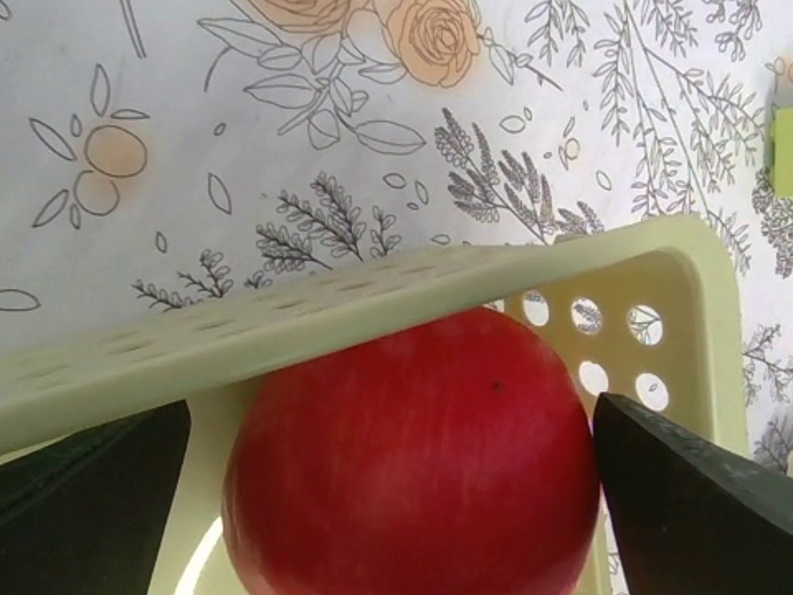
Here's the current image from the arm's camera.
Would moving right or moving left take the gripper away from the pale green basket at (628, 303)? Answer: left
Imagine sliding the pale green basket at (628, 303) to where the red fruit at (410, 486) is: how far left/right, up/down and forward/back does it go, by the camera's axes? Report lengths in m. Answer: left 0.045, down 0.031, back 0.028
